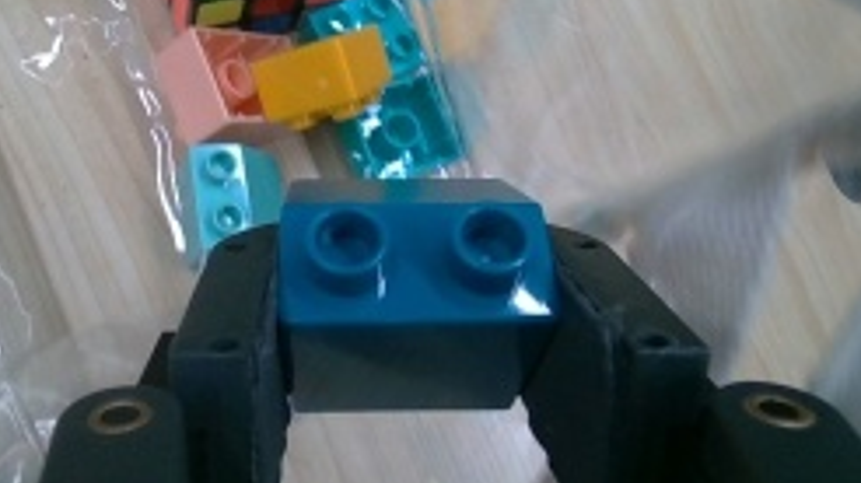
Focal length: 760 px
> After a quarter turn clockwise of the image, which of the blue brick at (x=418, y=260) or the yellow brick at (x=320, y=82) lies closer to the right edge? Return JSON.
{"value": "the yellow brick"}
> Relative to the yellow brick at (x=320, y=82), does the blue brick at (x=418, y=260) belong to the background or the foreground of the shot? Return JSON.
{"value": "the foreground"}
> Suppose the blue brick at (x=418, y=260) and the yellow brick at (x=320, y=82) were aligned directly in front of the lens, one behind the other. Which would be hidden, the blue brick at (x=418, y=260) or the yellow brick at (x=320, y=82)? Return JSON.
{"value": "the yellow brick"}
